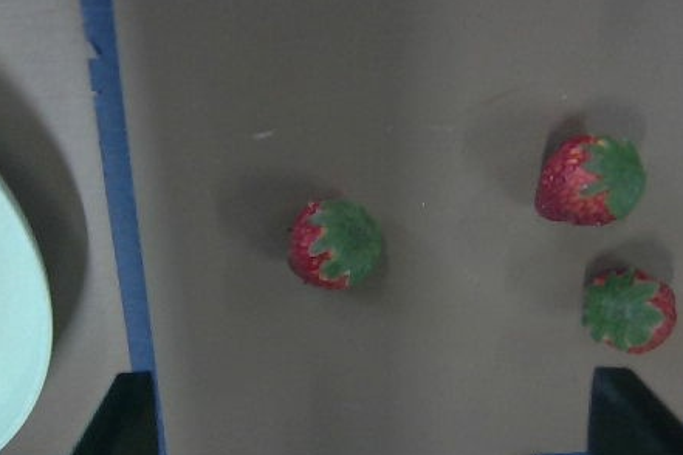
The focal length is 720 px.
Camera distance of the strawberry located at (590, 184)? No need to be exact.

23 centimetres

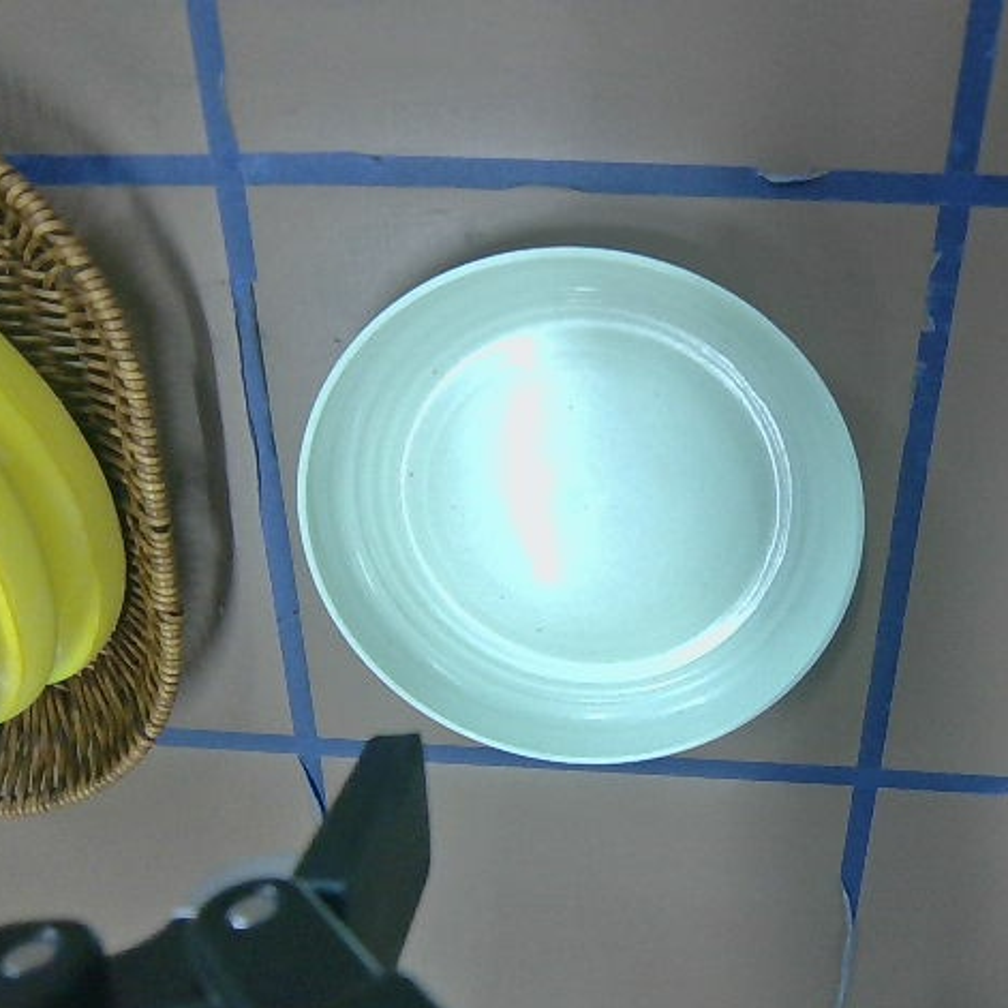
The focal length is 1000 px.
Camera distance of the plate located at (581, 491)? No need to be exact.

36 centimetres

